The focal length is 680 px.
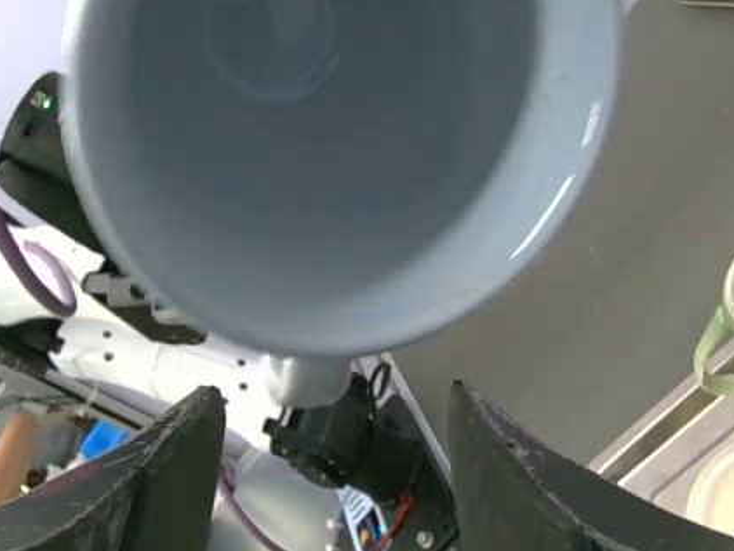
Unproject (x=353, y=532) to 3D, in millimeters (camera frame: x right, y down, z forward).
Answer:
(-13, 248, 645)

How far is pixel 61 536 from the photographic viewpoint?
0.225 ft

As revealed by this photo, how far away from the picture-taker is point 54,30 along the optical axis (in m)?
0.68

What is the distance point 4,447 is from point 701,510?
760 mm

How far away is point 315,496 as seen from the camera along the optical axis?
29.00 inches

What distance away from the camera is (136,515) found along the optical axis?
0.265ft

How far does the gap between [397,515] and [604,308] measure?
0.826 ft

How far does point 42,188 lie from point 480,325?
1.536ft

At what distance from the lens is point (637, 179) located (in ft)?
1.99

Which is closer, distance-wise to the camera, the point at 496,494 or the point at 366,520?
the point at 496,494

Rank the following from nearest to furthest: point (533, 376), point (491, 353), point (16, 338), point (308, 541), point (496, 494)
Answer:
point (496, 494), point (16, 338), point (533, 376), point (491, 353), point (308, 541)

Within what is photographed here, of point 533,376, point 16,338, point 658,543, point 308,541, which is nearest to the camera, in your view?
point 658,543

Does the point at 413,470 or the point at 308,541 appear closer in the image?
the point at 413,470

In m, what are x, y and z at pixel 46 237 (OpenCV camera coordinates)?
(-0.207, -0.024, 0.434)

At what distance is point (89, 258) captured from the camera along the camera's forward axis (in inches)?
15.92

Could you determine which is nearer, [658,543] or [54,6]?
[658,543]

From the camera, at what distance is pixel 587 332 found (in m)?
0.55

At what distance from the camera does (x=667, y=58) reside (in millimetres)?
670

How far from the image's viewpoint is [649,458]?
446 millimetres

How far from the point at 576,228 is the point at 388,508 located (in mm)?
310

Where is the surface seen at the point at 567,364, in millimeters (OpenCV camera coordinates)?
(162, 72, 552)

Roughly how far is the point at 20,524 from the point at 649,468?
44.1 centimetres

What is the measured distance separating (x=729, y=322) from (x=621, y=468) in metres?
0.14
